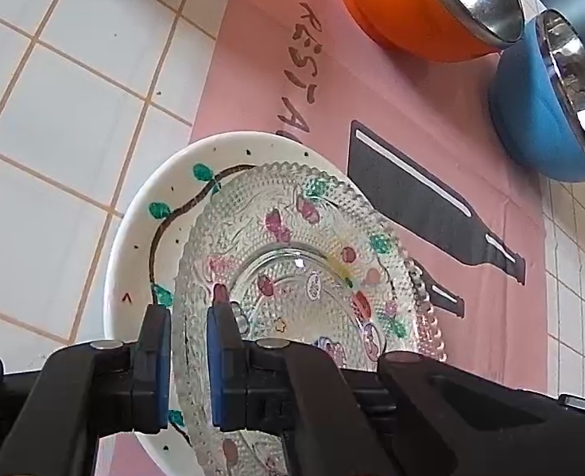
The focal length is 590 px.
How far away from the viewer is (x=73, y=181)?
18.9cm

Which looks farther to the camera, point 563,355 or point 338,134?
point 563,355

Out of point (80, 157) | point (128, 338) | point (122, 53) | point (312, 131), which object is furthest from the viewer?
point (312, 131)

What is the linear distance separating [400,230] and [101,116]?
163 millimetres

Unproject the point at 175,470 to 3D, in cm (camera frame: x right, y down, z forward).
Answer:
(-3.4, 7.3, 17.2)

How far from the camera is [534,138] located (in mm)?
378

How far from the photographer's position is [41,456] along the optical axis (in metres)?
0.065

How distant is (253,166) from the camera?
225 mm

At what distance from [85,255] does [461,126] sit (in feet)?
0.898

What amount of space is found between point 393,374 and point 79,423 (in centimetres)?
5.1

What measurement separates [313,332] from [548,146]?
239 mm

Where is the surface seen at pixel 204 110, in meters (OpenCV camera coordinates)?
(-0.035, -0.052, 0.235)

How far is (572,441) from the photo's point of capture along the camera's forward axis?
0.236 feet

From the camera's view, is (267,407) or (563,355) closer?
(267,407)

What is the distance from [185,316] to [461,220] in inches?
8.20

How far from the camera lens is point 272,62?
0.270 meters

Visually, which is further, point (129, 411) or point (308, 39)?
point (308, 39)

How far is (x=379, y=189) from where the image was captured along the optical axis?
11.73 inches

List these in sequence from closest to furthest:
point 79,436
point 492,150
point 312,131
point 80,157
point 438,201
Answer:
1. point 79,436
2. point 80,157
3. point 312,131
4. point 438,201
5. point 492,150

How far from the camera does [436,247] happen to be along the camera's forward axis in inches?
12.54

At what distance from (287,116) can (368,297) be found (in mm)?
88

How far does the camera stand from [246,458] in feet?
0.596

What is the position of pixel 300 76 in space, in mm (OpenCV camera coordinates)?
(5, -78, 281)
